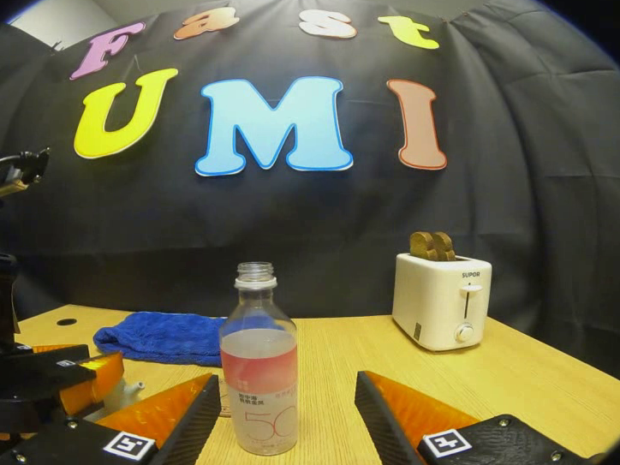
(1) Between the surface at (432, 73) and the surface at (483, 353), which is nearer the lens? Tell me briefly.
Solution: Should be the surface at (483, 353).
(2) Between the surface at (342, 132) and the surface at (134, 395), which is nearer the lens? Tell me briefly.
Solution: Should be the surface at (134, 395).
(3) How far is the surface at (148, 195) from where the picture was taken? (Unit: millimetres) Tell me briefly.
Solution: I'd estimate 581 millimeters.
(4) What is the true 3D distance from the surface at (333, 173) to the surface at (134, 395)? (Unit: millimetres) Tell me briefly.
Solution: Somewhere around 577 millimeters.
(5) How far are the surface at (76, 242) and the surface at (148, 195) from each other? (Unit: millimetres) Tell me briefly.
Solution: 287 millimeters or so.
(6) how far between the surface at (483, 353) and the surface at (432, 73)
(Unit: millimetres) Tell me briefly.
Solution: Roughly 822 millimeters.
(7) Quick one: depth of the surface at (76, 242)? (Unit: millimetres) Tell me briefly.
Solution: It's roughly 563 millimeters from the lens.
